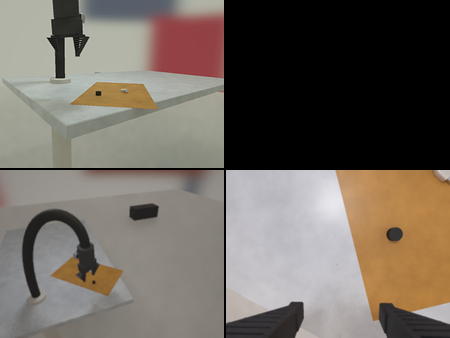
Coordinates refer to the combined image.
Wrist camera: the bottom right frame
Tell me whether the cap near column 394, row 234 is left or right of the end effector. right
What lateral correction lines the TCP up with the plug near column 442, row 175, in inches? right by 4.9 inches
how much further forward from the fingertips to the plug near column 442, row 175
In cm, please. roughly 11.6 centimeters
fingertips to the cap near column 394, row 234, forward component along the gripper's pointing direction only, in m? roughly 0.110 meters
